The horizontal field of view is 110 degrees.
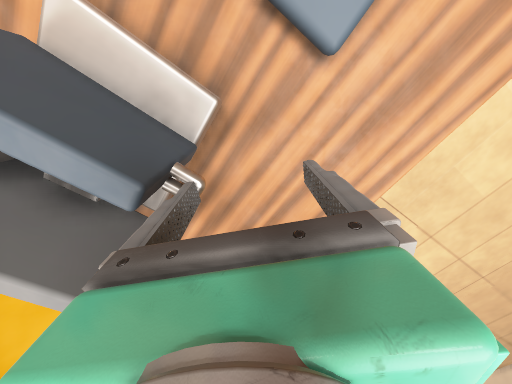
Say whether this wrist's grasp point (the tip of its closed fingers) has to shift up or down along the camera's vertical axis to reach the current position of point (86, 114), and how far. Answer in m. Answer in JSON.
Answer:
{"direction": "up", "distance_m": 0.060}

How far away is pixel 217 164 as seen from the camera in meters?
0.333

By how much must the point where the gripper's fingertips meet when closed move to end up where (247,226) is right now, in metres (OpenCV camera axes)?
(-0.012, 0.086, 0.210)

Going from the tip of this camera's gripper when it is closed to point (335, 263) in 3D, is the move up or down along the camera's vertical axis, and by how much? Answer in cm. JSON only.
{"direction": "down", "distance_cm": 3.1}

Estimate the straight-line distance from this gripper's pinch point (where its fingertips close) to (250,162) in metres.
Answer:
0.153

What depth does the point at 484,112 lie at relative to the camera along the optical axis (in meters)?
1.098

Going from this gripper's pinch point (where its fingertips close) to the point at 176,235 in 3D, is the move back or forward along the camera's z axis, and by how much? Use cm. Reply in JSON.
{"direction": "back", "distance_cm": 5.4}

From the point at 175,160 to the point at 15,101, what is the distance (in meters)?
0.110

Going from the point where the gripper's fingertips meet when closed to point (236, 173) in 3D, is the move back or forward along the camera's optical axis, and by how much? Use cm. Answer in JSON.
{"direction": "forward", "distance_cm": 15.6}

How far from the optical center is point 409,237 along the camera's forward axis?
0.233 feet

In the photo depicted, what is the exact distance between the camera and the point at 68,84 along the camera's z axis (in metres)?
0.184

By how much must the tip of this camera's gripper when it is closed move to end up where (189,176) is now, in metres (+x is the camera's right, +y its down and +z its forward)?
(-0.063, -0.006, 0.001)

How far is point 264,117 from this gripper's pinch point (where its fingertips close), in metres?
0.162

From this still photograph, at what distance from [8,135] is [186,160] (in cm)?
14.0

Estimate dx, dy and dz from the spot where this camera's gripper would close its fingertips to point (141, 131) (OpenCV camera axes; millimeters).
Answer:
(-121, -57, 14)

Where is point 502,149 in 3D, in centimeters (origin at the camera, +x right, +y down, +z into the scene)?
(164.9, -28.4, 120.2)

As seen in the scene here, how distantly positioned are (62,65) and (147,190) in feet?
0.696

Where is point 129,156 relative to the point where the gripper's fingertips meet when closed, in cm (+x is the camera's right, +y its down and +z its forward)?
(-10.1, -2.0, -3.3)

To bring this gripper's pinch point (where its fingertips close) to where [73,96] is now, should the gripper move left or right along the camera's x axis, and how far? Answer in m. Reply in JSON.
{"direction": "left", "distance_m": 0.169}

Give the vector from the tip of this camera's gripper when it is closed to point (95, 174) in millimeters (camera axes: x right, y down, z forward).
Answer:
(-108, -2, -58)
